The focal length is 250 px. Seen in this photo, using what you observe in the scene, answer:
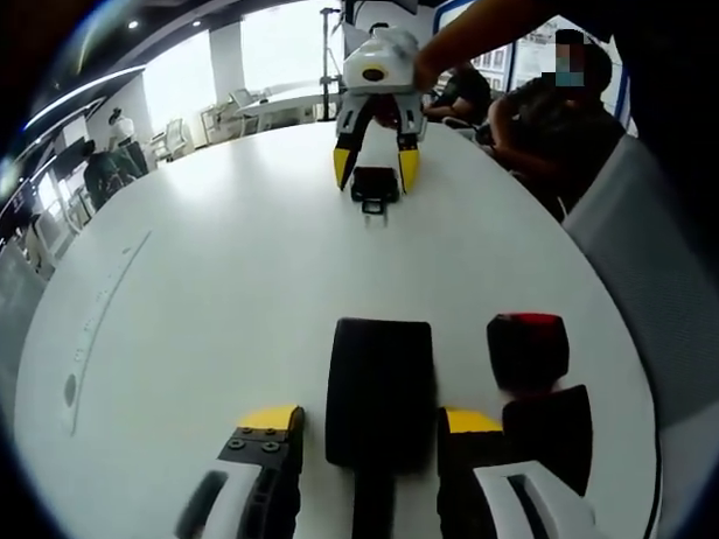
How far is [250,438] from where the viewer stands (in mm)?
66

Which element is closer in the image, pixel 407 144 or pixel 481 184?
pixel 407 144

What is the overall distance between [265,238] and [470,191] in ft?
0.805

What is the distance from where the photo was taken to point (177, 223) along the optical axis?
26.6cm

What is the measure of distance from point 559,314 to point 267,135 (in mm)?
657

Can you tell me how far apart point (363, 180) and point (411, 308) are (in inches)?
5.83

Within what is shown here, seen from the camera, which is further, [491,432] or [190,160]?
[190,160]

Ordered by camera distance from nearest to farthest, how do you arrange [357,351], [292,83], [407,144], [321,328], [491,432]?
1. [491,432]
2. [357,351]
3. [321,328]
4. [407,144]
5. [292,83]

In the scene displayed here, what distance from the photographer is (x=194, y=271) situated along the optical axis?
199mm

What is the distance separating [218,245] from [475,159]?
1.347 ft

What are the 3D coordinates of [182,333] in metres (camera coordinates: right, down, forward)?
(-0.139, 0.046, 0.153)

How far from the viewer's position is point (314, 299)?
172mm

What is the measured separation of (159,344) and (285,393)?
0.400 ft

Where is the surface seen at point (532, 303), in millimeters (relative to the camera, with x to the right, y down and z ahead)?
(138, 25, 161)

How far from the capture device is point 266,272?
0.192 meters

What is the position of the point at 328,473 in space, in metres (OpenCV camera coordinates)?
(-0.017, 0.103, 0.094)

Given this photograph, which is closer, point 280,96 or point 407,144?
point 407,144

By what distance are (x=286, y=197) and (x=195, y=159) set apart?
45.6 centimetres

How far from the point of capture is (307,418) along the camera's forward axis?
11.5 cm

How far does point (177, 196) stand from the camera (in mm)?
333

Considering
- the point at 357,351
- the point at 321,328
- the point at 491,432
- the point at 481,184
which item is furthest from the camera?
the point at 481,184

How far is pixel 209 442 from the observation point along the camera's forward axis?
0.327 feet

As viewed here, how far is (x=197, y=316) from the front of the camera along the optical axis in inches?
6.44
